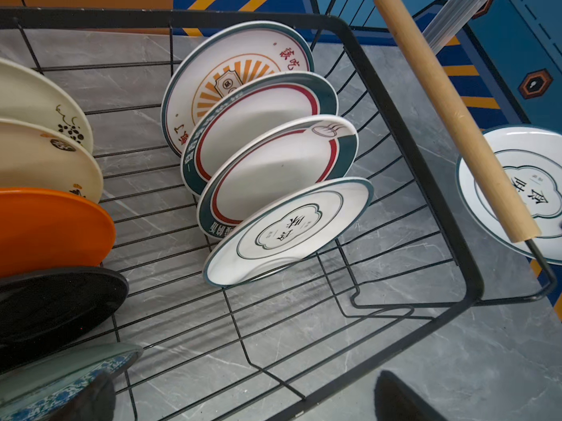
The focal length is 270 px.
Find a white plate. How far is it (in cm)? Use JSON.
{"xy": [251, 50], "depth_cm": 25.1}
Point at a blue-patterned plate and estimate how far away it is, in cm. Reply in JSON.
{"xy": [9, 406], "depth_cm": 17.3}
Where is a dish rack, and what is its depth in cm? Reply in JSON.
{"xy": [334, 285], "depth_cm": 37.1}
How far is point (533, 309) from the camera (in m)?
0.46
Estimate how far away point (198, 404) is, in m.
0.28
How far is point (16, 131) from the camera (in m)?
0.20
